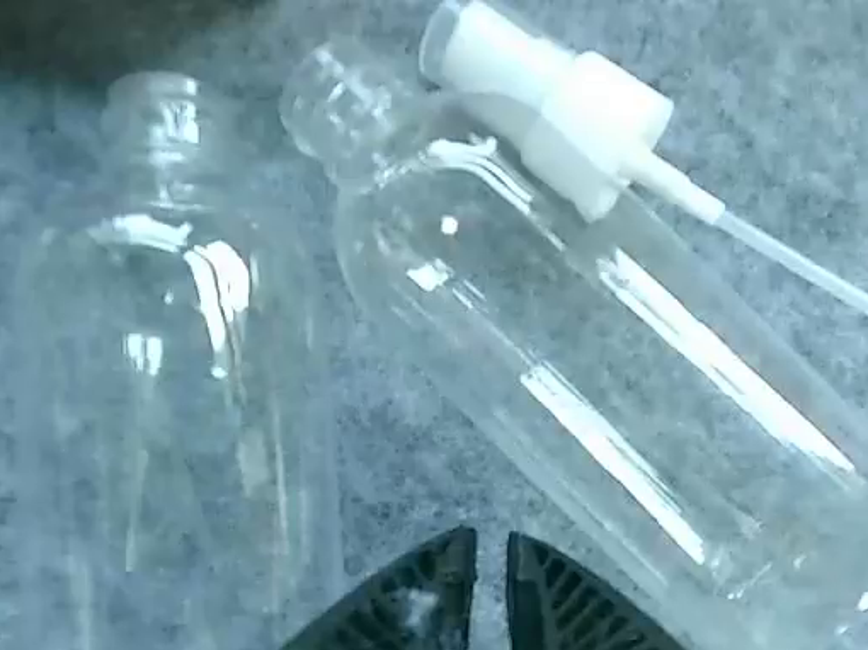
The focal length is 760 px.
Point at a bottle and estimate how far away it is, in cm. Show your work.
Location: (177, 526)
Edges: (21, 444), (327, 439)
Size in pixels = √((327 − 21)² + (444 − 439)²) = 306 px
Actual size ≈ 4.9 cm
Distance = focal length × actual size / size in pixels = 760 × 4.9 / 306 = 12.2 cm
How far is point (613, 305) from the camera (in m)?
0.141
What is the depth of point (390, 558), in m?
0.132
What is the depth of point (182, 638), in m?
0.126
